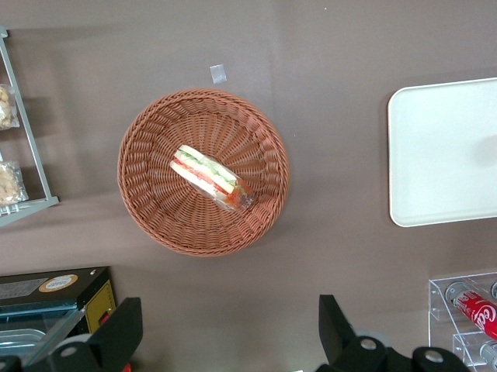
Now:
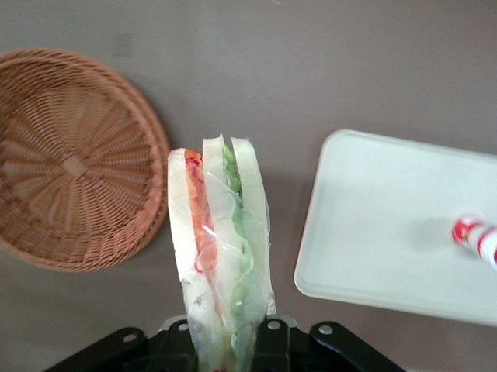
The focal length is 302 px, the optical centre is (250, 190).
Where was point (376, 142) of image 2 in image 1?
[427, 91]
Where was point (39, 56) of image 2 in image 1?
[175, 97]
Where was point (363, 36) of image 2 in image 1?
[397, 13]
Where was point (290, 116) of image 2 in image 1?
[356, 90]
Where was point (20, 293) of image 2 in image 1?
[179, 288]
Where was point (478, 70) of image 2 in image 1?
out of view
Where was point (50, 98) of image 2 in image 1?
[177, 128]
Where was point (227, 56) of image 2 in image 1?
[299, 59]
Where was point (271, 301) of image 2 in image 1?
moved
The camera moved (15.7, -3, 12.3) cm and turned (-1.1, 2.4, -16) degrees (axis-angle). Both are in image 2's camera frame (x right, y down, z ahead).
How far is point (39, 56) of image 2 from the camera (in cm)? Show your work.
Same point in image 1: (175, 97)
Lens distortion: small
Without the rotation = (175, 97) rotated by (1.1, -2.4, 16) degrees = (191, 71)
Parallax in x = 191 - 39 = 152 px
Pixels from centre = 191 - 250 = -59 px
Depth = (focal length * move right - pixels from centre * move ahead) / parallax = (302 * 15.7 - (-59) * 12.3) / 152 = (4741.4 - (-725.7)) / 152 = 5467.1 / 152 = 36.0 cm
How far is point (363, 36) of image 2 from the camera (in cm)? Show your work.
Same point in image 1: (397, 13)
Lens distortion: small
Without the rotation = (397, 13) rotated by (1.1, -2.4, 16) degrees = (426, 55)
Parallax in x = 426 - 363 = 63 px
Pixels from centre = 426 - 250 = 176 px
Depth = (focal length * move right - pixels from centre * move ahead) / parallax = (302 * 15.7 - 176 * 12.3) / 63 = (4741.4 - 2164.8) / 63 = 2576.6 / 63 = 40.9 cm
